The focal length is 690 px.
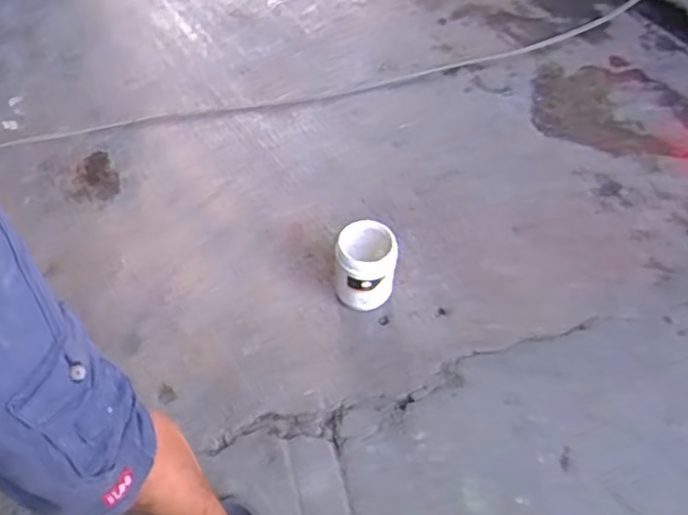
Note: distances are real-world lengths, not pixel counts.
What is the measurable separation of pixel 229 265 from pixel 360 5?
0.89 metres

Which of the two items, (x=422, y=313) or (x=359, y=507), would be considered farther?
(x=422, y=313)

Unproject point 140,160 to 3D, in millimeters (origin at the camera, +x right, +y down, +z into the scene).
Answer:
(-440, -209, 1471)

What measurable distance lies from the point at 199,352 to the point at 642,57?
4.365 ft

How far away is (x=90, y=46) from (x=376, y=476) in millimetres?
1289

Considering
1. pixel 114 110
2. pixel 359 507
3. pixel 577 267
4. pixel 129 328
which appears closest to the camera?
pixel 359 507

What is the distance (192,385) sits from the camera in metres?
1.14

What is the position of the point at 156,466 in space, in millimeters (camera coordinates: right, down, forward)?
(-189, 211, 678)

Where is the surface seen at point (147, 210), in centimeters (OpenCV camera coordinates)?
(-39.8, -9.4, 137.9)

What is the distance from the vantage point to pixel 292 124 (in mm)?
1556

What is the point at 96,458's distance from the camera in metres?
0.58

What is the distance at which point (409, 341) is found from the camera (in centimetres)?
118.5

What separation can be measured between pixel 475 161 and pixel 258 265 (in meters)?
0.53

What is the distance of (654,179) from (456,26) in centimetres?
61.6

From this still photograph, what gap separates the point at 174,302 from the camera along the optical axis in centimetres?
124.3

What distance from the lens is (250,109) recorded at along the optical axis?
159.0cm

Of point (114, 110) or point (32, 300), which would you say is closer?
point (32, 300)

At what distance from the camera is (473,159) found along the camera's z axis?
4.949 feet

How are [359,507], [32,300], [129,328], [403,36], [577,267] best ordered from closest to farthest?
[32,300] → [359,507] → [129,328] → [577,267] → [403,36]

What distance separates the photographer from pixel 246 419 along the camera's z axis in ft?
3.58

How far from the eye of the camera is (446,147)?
1.51m

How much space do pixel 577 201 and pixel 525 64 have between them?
1.369ft

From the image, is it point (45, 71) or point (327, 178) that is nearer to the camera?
point (327, 178)
